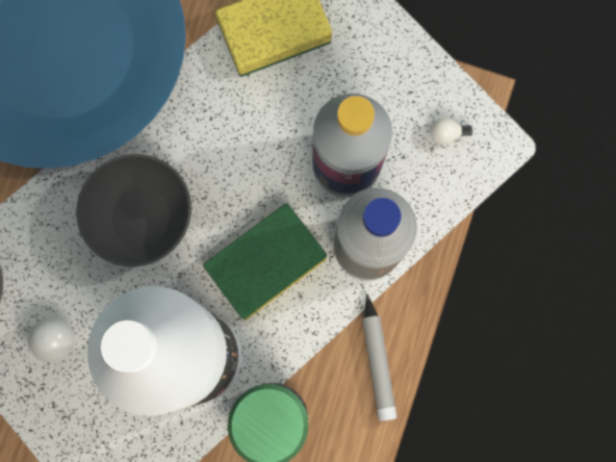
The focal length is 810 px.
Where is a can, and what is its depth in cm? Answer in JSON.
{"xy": [269, 423], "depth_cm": 65.6}
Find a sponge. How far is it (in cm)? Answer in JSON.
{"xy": [271, 31], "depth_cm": 81.5}
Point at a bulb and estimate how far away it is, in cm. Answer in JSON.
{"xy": [449, 131], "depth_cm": 79.9}
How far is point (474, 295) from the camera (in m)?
1.595
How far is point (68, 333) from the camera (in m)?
0.759
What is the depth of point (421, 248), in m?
0.805
